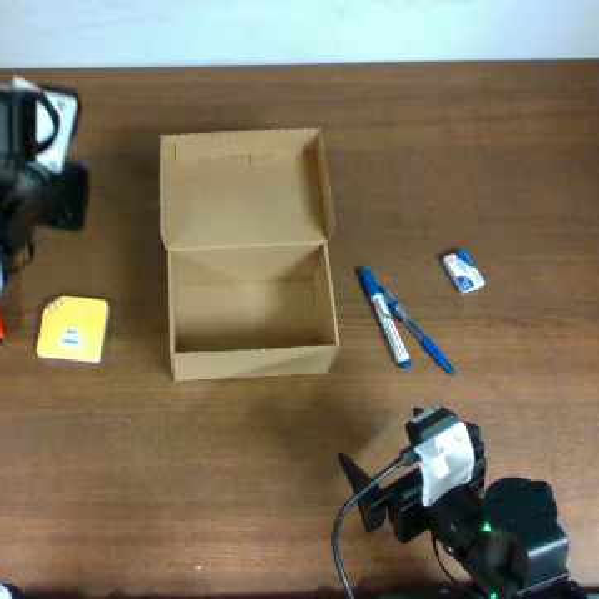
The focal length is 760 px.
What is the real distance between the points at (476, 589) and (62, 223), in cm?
51.5
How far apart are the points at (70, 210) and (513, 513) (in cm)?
46.6
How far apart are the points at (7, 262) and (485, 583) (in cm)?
48.2
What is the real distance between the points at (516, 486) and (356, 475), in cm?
16.4
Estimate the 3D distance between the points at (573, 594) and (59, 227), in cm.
55.6
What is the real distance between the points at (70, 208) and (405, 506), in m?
0.42
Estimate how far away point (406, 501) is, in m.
0.70
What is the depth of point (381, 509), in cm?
71.9
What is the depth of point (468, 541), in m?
0.67
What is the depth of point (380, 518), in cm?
72.7
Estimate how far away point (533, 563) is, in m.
0.58
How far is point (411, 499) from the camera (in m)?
0.70
